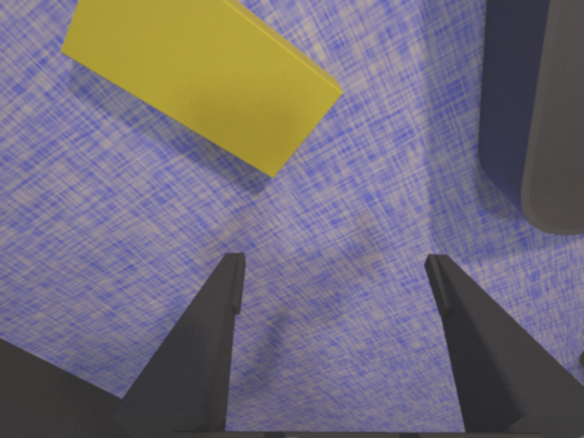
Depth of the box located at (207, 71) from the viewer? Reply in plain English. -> That's 0.181 metres.
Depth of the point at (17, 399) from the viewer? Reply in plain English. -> That's 0.388 metres.
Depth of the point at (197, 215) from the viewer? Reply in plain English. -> That's 0.262 metres.
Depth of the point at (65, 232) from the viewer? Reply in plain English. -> That's 0.264 metres.
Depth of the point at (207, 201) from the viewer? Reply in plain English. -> That's 0.255 metres.
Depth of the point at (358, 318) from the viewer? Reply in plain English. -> That's 0.347 metres.
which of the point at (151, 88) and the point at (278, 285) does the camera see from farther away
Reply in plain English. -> The point at (278, 285) sits farther back.
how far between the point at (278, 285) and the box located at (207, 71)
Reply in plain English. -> That's roughly 0.186 metres.
